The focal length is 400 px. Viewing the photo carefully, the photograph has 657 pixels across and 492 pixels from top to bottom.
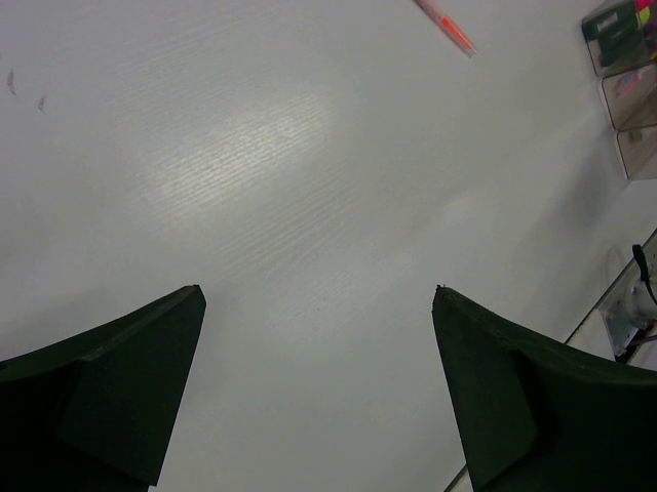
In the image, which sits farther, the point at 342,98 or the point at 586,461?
the point at 342,98

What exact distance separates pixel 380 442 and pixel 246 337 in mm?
169

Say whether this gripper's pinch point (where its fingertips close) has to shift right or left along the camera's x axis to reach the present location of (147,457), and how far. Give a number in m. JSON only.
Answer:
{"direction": "left", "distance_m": 0.043}

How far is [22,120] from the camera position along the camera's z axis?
0.23 meters

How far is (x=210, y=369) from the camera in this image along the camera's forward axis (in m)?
0.29

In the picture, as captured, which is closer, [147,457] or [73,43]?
[147,457]

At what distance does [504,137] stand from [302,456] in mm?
376

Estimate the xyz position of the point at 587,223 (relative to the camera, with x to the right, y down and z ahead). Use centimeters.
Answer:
(33.6, -3.0, 52.6)

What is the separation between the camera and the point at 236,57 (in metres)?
0.29

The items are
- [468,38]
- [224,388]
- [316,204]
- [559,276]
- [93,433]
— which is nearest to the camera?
[93,433]

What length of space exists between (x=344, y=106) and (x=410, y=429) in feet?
1.00

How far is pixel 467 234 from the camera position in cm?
41.2

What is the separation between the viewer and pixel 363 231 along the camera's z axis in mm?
348

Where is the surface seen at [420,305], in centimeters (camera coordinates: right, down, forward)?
(8.4, 5.7, 38.4)

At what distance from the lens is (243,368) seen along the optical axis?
0.978ft

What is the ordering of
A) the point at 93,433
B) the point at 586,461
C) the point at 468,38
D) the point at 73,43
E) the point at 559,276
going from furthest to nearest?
the point at 559,276 → the point at 468,38 → the point at 73,43 → the point at 93,433 → the point at 586,461

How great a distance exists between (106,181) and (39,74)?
0.224ft

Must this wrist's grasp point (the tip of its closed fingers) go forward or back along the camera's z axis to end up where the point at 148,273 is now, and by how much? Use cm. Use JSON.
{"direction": "forward", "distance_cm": 11.4}

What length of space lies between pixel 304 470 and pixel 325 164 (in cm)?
25.1

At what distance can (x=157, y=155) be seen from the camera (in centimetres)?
26.3

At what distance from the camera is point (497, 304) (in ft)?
1.45

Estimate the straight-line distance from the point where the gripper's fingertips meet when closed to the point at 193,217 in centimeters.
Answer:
15.9

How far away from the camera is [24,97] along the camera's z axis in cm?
22.7

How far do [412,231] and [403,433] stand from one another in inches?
7.55

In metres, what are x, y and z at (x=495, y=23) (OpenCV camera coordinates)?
(0.172, -0.237, 0.422)

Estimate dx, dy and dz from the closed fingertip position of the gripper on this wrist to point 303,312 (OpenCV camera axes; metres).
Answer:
(-0.016, 0.034, 0.172)

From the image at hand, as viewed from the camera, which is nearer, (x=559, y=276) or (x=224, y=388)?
(x=224, y=388)
